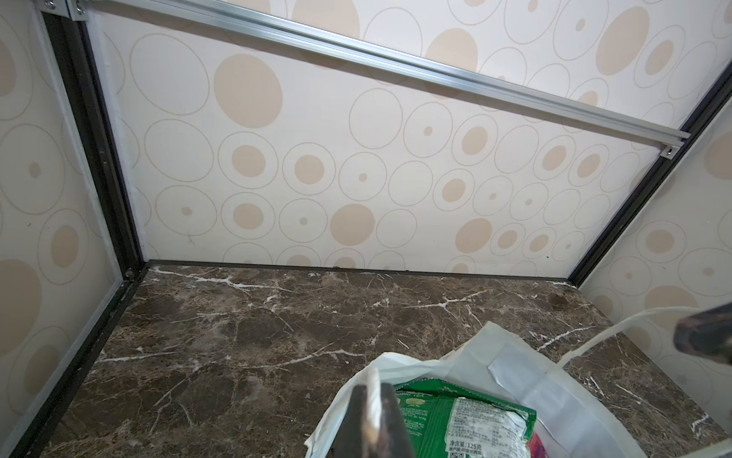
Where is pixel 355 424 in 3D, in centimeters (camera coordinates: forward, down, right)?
(7.5, 4.9, -0.3)

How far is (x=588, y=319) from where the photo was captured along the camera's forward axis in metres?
0.73

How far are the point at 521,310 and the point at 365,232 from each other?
43.2 cm

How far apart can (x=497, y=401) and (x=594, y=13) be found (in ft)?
2.13

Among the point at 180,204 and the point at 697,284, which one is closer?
the point at 180,204

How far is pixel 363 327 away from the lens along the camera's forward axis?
1.802 ft

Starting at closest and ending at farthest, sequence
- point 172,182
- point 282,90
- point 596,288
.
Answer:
1. point 282,90
2. point 172,182
3. point 596,288

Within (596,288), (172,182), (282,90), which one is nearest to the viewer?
(282,90)

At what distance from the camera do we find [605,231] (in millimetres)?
830

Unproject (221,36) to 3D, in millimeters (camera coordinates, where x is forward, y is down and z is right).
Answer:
(434, -267, -215)

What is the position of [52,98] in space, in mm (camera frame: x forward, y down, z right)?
(392, -162, -419)

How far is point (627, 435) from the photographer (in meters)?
0.19

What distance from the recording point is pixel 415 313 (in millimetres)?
608

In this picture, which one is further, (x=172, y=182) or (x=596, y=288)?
(x=596, y=288)

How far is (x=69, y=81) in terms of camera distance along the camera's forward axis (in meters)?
0.40

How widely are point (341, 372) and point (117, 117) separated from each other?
1.717ft

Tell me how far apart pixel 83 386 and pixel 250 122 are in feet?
1.39

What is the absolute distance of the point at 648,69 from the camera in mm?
591

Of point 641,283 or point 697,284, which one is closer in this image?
point 697,284

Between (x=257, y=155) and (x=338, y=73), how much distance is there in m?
0.20

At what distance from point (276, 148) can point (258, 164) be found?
4.6cm

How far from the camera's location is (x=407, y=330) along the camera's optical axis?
1.855 feet

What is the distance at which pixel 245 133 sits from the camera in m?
0.51
